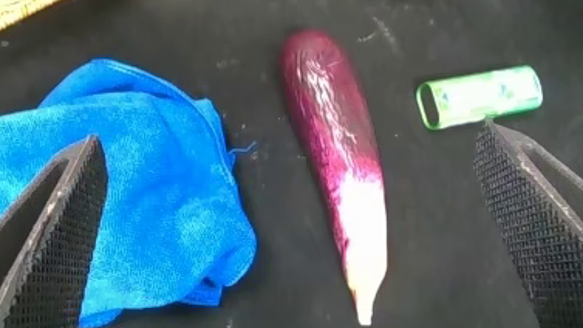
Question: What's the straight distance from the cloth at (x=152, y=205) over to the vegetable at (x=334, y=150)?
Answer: 10.5 centimeters or so.

